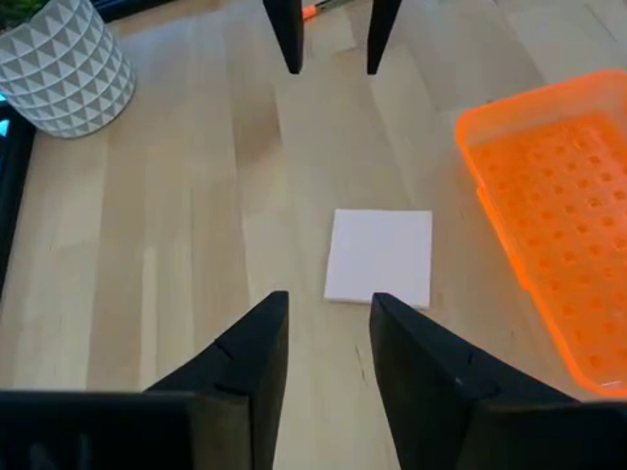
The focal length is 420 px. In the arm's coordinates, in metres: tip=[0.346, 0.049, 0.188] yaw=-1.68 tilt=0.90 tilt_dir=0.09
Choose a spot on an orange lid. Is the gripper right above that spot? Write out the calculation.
Orange lid: at (576, 222)
Spot straight below the gripper: (380, 417)
Gap right in the picture ≈ 0.151 m
Gap up in the picture ≈ 0.124 m
Picture right, in the arm's axes = (cos(yaw), sin(yaw)) = (cos(-1.68), sin(-1.68)) = (-0.109, -0.994)
Picture up, in the arm's axes = (-sin(yaw), cos(yaw)) = (0.994, -0.109)
Move = gap right · picture right + gap up · picture up = 0.151 · (-0.109, -0.994) + 0.124 · (0.994, -0.109) = (0.107, -0.164) m
Goal = tip + move = (0.346, 0.049) + (0.107, -0.164) = (0.453, -0.115) m
Length of the move = √(0.107² + (-0.164)²) = 0.196 m
Lined up (within 0.02 m)? 0.196 ≥ 0.02, so no
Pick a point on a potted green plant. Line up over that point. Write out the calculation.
Potted green plant: at (54, 65)
Spot straight below the gripper: (380, 417)
Gap right in the picture ≈ -0.264 m
Gap up in the picture ≈ 0.301 m
Picture right, in the arm's axes = (cos(yaw), sin(yaw)) = (cos(-1.68), sin(-1.68)) = (-0.109, -0.994)
Picture up, in the arm's axes = (-sin(yaw), cos(yaw)) = (0.994, -0.109)
Move = gap right · picture right + gap up · picture up = -0.264 · (-0.109, -0.994) + 0.301 · (0.994, -0.109) = (0.328, 0.230) m
Goal = tip + move = (0.346, 0.049) + (0.328, 0.230) = (0.674, 0.279) m
Length of the move = √(0.328² + 0.230²) = 0.401 m
Already lined up (within 0.02 m)? 0.401 ≥ 0.02, so no
